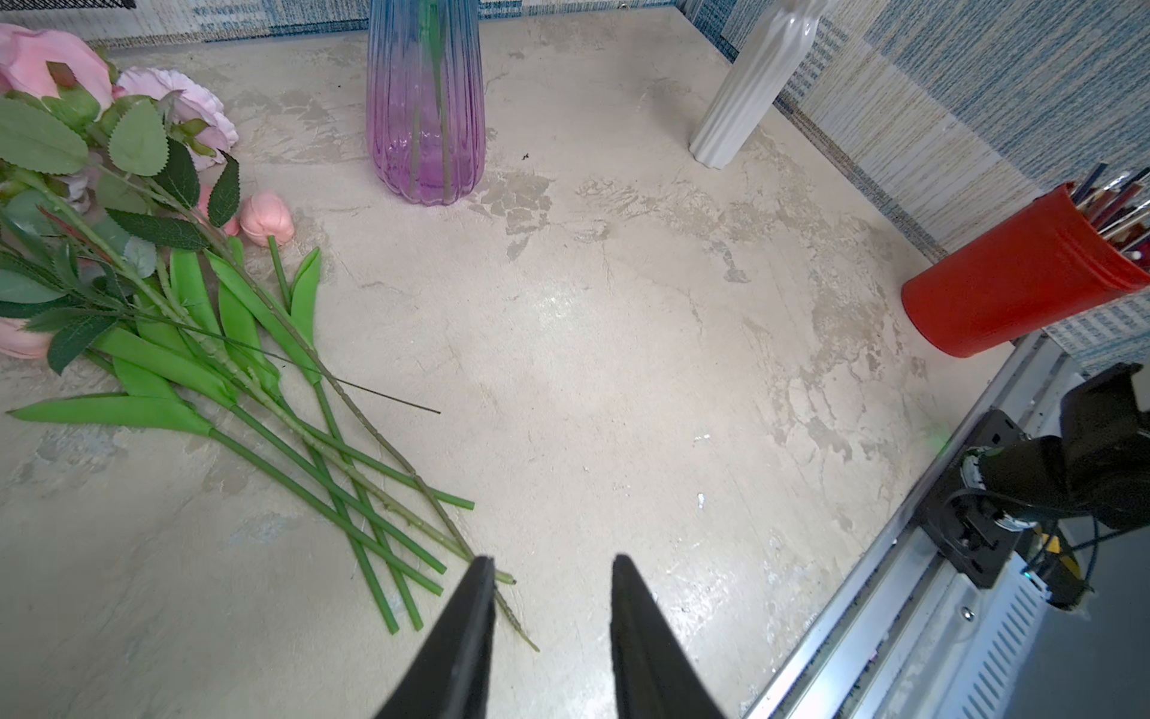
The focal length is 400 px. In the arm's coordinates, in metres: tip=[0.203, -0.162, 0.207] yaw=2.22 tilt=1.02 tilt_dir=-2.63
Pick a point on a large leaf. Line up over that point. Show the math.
Large leaf: at (138, 145)
Where the gripper would land: (489, 592)
Gap right in the picture ~ -0.254 m
Gap up in the picture ~ 0.236 m
Picture right, in the arm's axes = (cos(yaw), sin(yaw)) = (cos(2.22), sin(2.22)) = (-0.605, 0.797)
Picture up, in the arm's axes = (-sin(yaw), cos(yaw)) = (-0.797, -0.605)
Move = gap right * picture right + gap up * picture up = -0.254 * (-0.605, 0.797) + 0.236 * (-0.797, -0.605) = (-0.034, -0.345) m
Target = tip + move = (0.203, -0.162) + (-0.034, -0.345) = (0.169, -0.507) m
Length of the move = sqrt((-0.034)**2 + (-0.345)**2) = 0.347 m
Lined up already (within 0.02 m)? 0.347 >= 0.02, so no
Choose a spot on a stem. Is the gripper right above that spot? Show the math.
Stem: at (217, 435)
Where the gripper would land: (489, 592)
Gap right in the picture ~ -0.177 m
Gap up in the picture ~ 0.079 m
Picture right, in the arm's axes = (cos(yaw), sin(yaw)) = (cos(2.22), sin(2.22)) = (-0.605, 0.797)
Picture up, in the arm's axes = (-sin(yaw), cos(yaw)) = (-0.797, -0.605)
Move = gap right * picture right + gap up * picture up = -0.177 * (-0.605, 0.797) + 0.079 * (-0.797, -0.605) = (0.044, -0.189) m
Target = tip + move = (0.203, -0.162) + (0.044, -0.189) = (0.247, -0.351) m
Length of the move = sqrt(0.044**2 + (-0.189)**2) = 0.194 m
Lined up (within 0.02 m)? 0.194 >= 0.02, so no
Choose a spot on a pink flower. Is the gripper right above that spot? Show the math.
Pink flower: at (197, 106)
Where the gripper would land: (489, 592)
Gap right in the picture ~ -0.254 m
Gap up in the picture ~ 0.303 m
Picture right, in the arm's axes = (cos(yaw), sin(yaw)) = (cos(2.22), sin(2.22)) = (-0.605, 0.797)
Picture up, in the arm's axes = (-sin(yaw), cos(yaw)) = (-0.797, -0.605)
Move = gap right * picture right + gap up * picture up = -0.254 * (-0.605, 0.797) + 0.303 * (-0.797, -0.605) = (-0.088, -0.386) m
Target = tip + move = (0.203, -0.162) + (-0.088, -0.386) = (0.115, -0.548) m
Length of the move = sqrt((-0.088)**2 + (-0.386)**2) = 0.396 m
Lined up (within 0.02 m)? 0.396 >= 0.02, so no
